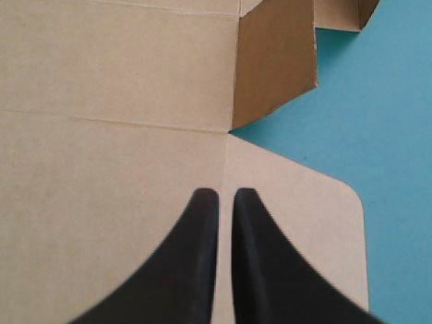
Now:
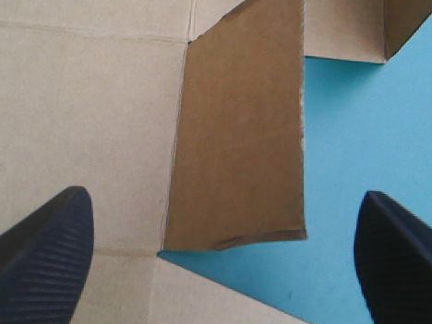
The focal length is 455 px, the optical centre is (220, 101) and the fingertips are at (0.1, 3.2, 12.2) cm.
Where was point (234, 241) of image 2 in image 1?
[277, 105]
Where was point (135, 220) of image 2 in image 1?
[214, 114]
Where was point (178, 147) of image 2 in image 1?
[237, 75]
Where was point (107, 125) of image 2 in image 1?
[194, 63]
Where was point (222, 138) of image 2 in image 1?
[267, 59]
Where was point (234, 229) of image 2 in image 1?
[277, 99]
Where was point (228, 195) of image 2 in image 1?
[272, 85]
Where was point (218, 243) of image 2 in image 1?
[267, 110]
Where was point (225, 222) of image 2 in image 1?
[272, 98]
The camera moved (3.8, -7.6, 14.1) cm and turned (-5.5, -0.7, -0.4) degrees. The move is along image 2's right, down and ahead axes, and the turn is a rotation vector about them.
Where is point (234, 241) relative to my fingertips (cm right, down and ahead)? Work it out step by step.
Match in image 1: (277, 105)
Lens distortion: small
Corrected for the turn = (277, 105) rotated by (5.5, 0.7, 0.4) degrees = (283, 62)
Disparity in y = 62 - 241 = -179 px
Pixels from centre = 62 - 101 = -39 px
Depth = (focal length · move down - pixels from centre · move ahead) / disparity = (455 · (-7.6) - (-39) · 14.1) / (-179) = (-3458 - (-549.9)) / (-179) = -2908.1 / (-179) = 16.2 cm
Right of the camera = (x - centre x) · depth / focal length = (234 - 220) · 16.2 / 455 = 0.5 cm
Down from the camera = (y - centre y) · depth / focal length = (241 - 101) · 16.2 / 455 = 5.0 cm
Offset = (right, down, depth) - fingertips = (0.5, 5.0, 16.2) - (0.1, 3.2, 12.2) = (0.4, 1.8, 4.0) cm
Between the fingers? no
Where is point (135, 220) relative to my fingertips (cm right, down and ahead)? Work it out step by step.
Match in image 1: (214, 114)
Lens distortion: small
Corrected for the turn = (214, 114) rotated by (5.5, 0.7, 0.4) degrees = (220, 70)
Disparity in y = 70 - 220 = -150 px
Pixels from centre = 70 - 101 = -31 px
Depth = (focal length · move down - pixels from centre · move ahead) / disparity = (455 · (-7.6) - (-31) · 14.1) / (-150) = (-3458 - (-437.1)) / (-150) = -3020.9 / (-150) = 20.1 cm
Right of the camera = (x - centre x) · depth / focal length = (135 - 220) · 20.1 / 455 = -3.8 cm
Down from the camera = (y - centre y) · depth / focal length = (220 - 101) · 20.1 / 455 = 5.3 cm
Offset = (right, down, depth) - fingertips = (-3.8, 5.3, 20.1) - (0.1, 3.2, 12.2) = (-3.9, 2.1, 7.9) cm
Between the fingers? no
